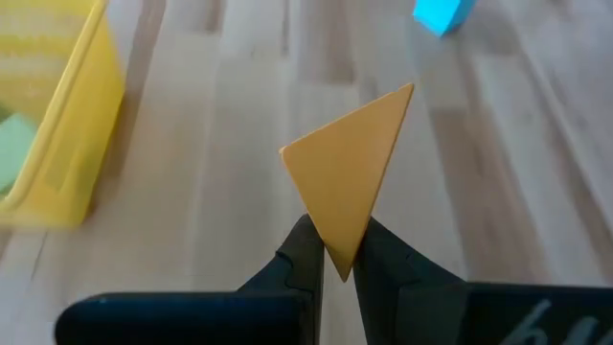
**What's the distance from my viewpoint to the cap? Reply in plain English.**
The camera can't see the cap from here.

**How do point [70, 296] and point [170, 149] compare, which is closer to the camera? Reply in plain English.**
The nearer one is point [70, 296].

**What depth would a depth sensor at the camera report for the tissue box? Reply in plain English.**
There isn't a tissue box in this view.

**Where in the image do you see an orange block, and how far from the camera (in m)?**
[350, 168], 0.088 metres

